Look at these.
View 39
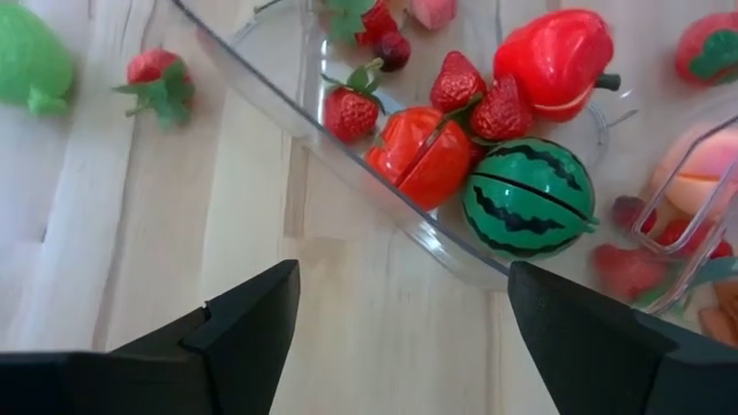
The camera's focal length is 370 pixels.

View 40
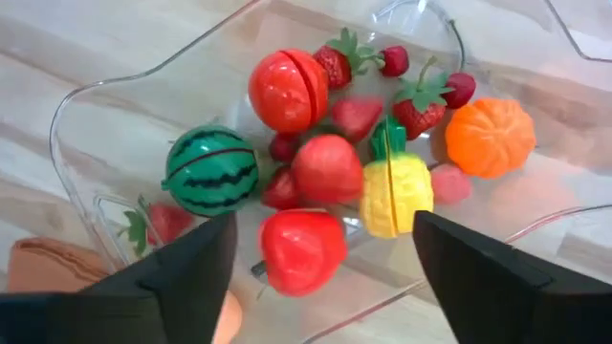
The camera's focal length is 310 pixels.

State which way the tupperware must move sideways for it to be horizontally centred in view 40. right
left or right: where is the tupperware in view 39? right
